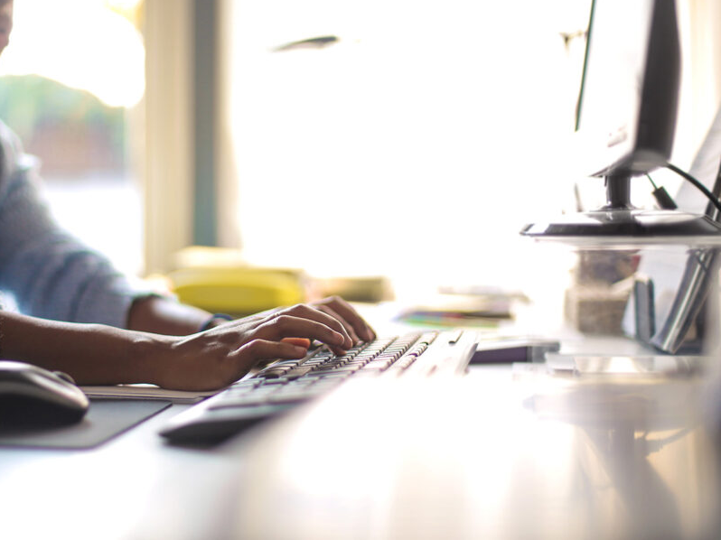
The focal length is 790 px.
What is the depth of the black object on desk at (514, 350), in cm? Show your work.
Endpoints: (472, 352), (559, 350)
Actual size ≈ 10.4 cm
Apparent size = √((559 - 472)² + (352 - 350)²) = 87 px
Distance = focal length × actual size / apparent size = 790 × 10.4 / 87 = 94.4 cm
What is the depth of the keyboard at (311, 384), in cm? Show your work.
Endpoints: (158, 431), (477, 340)
Actual size ≈ 27.8 cm
Apparent size = √((477 - 158)² + (431 - 340)²) = 332 px
Distance = focal length × actual size / apparent size = 790 × 27.8 / 332 = 66.2 cm
